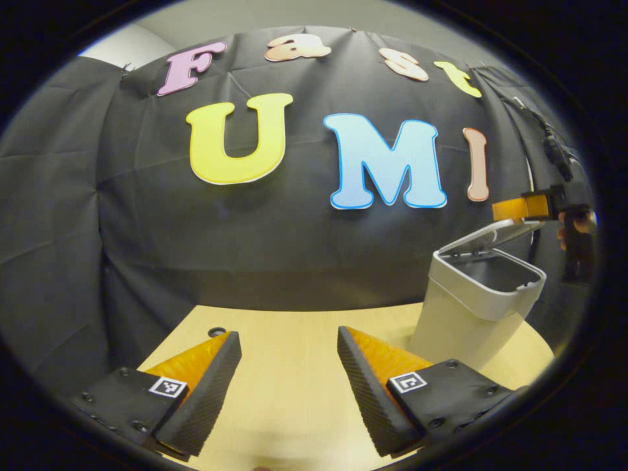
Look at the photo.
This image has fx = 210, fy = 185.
Q: So how far away from us is the point at column 263, row 193 in this picture? A rough figure will do. Answer in a sentence.
A: Its depth is about 0.58 metres.
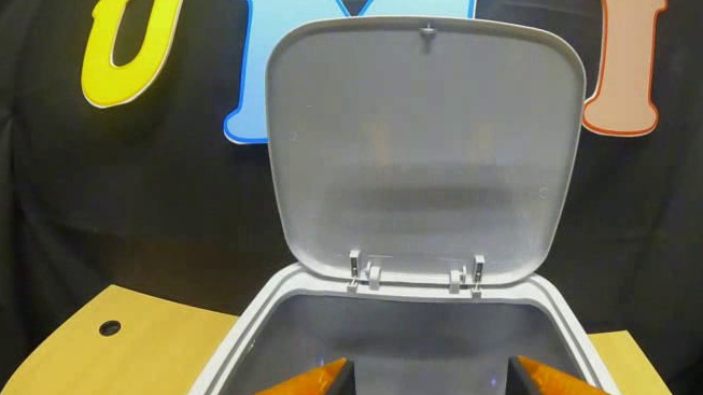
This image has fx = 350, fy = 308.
Q: So how far away from us is the white desktop bin located at column 236, row 343 in this picture? A rough figure will do. Answer in a sentence.
A: Its depth is about 0.17 metres.
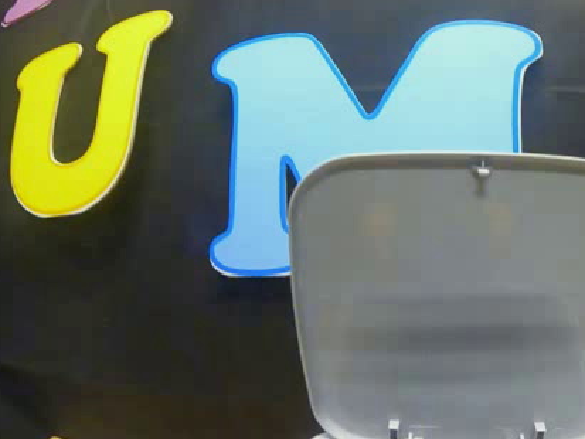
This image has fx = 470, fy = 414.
Q: So how far away from us is the point at column 84, row 262 in this picture? A rough figure will do. Answer in a sentence.
A: Its depth is about 0.57 metres.
